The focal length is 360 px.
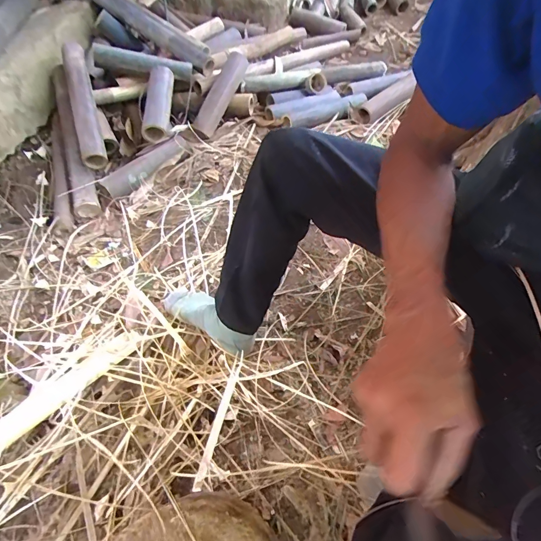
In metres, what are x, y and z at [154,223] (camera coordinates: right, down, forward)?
(-0.347, -0.141, 1.067)

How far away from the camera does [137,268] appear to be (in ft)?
3.129

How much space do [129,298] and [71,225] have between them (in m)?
0.350

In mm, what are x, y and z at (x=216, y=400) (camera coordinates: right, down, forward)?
(-113, 273, 748)

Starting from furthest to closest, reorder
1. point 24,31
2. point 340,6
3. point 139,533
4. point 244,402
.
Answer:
1. point 340,6
2. point 24,31
3. point 244,402
4. point 139,533

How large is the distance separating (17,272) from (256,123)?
2.996ft

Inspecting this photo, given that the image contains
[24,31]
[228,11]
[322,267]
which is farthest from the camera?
[228,11]

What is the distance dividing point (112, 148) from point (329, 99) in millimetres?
838

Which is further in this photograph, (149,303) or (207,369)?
(149,303)

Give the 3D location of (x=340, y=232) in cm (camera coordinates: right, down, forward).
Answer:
(10.9, -5.9, 55.0)

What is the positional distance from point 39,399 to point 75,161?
2.338ft

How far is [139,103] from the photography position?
1.341 m

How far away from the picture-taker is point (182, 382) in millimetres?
751

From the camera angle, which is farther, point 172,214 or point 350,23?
point 350,23

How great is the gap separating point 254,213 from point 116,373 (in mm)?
447

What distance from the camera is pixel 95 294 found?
0.907 metres

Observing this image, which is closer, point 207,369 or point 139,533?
point 139,533

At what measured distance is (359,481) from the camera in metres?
0.663

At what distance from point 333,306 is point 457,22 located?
0.683 m

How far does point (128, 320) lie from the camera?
2.581 feet

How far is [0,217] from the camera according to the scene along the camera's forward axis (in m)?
1.011

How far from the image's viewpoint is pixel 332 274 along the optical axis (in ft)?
3.096

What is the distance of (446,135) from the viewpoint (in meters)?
0.353
